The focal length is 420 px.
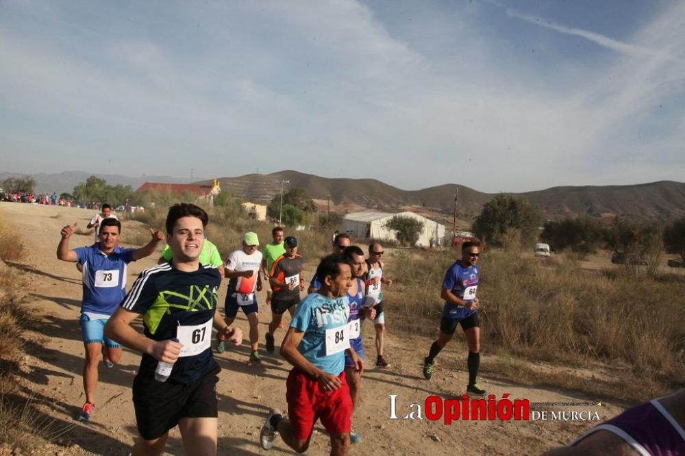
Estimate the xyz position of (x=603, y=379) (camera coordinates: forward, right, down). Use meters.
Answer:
(6.14, 3.85, 2.24)

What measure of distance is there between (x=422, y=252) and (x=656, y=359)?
13547 mm

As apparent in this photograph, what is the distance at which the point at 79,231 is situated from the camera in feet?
74.7

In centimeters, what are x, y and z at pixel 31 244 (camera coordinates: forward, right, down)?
(1639, -1228, 66)

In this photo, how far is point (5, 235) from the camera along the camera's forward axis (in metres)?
13.1

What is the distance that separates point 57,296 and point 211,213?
20680 millimetres

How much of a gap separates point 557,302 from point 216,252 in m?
6.86

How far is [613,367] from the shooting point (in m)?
6.67

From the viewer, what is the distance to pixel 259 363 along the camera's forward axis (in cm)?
608

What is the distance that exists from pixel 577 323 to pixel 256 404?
666 cm

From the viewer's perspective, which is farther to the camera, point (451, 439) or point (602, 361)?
point (602, 361)

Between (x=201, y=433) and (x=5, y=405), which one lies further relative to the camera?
(x=5, y=405)

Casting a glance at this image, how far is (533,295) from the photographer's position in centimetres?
968

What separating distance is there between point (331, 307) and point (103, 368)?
12.9 ft

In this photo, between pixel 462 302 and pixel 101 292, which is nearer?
pixel 101 292

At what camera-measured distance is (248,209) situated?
4566cm

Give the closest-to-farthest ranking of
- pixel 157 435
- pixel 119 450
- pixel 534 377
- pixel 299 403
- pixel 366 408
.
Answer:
pixel 157 435 < pixel 299 403 < pixel 119 450 < pixel 366 408 < pixel 534 377

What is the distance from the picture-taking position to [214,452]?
2.47 meters

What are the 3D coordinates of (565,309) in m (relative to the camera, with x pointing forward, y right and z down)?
(8.15, 4.37, 1.60)

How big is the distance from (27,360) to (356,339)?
13.7ft

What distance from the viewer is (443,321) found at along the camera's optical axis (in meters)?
5.41

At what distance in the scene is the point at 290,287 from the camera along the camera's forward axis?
6.34 metres

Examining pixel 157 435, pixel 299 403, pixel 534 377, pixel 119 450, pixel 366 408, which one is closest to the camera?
pixel 157 435
